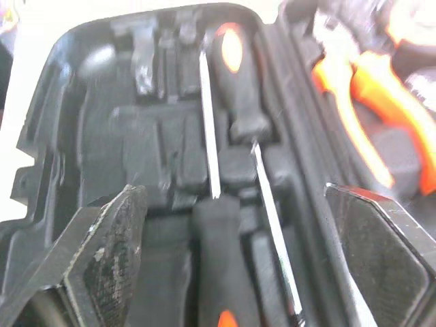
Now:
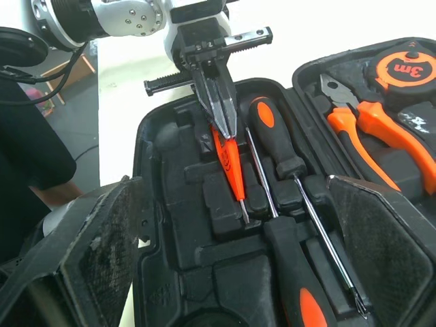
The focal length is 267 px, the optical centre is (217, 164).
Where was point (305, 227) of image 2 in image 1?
[254, 215]
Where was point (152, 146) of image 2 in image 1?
[69, 71]
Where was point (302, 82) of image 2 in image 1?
[291, 15]
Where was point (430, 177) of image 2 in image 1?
[431, 171]
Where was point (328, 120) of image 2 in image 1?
[313, 72]
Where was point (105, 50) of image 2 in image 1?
out of view
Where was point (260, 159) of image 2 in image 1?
[214, 111]
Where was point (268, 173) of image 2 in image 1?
[219, 132]
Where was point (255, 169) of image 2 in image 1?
[202, 125]
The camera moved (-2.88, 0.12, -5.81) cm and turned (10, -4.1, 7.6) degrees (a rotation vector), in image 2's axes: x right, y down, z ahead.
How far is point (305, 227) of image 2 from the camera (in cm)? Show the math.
Match in image 1: (254, 215)
Lens distortion: small
Without the rotation = (254, 215) rotated by (-10, 4.1, -7.6) degrees = (286, 259)
Parallax in y = 259 − 227 = 32 px
Pixels from centre = 259 − 164 = 95 px
Depth = (focal length × move down − pixels from centre × move ahead) ÷ parallax = (267 × 0.12 − 95 × (-5.81)) ÷ 32 = (32.04 − (-551.95)) ÷ 32 = 583.99 ÷ 32 = 18.2 cm
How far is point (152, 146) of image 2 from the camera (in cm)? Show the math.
Match in image 1: (69, 71)
Lens distortion: small
Without the rotation = (69, 71) rotated by (-10, 4.1, -7.6) degrees = (91, 140)
Parallax in x = 91 − 152 = -61 px
Pixels from centre = 91 − 217 = -126 px
Depth = (focal length × move right − pixels from centre × move ahead) ÷ parallax = (267 × (-2.88) − (-126) × (-5.81)) ÷ (-61) = (-768.96 − 732.06) ÷ (-61) = -1501.02 ÷ (-61) = 24.6 cm
